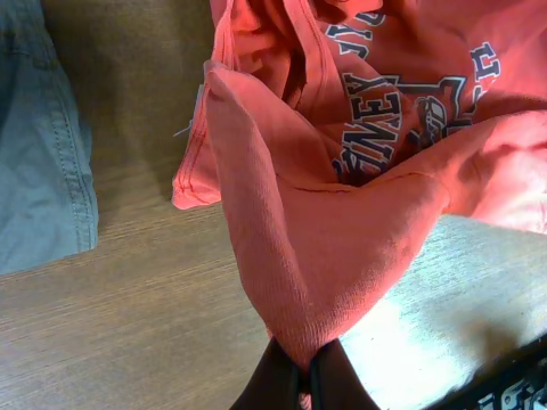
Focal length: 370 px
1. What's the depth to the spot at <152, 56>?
10.9 in
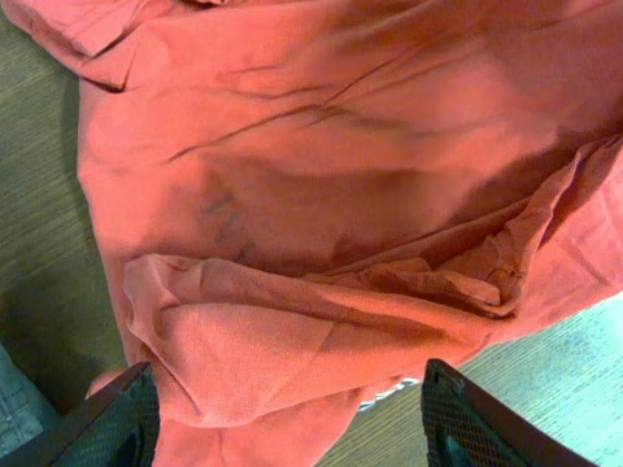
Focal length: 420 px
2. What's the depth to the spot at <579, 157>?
10.2 in
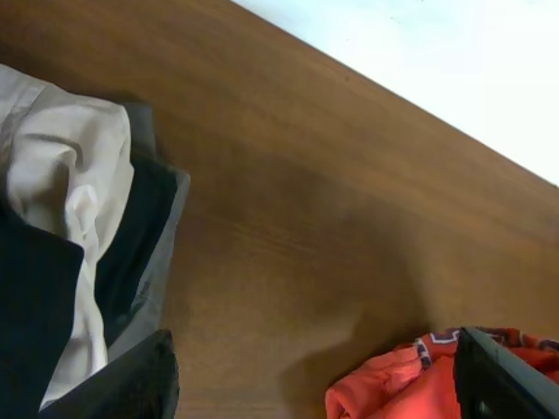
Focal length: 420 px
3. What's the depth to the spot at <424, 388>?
14.6 in
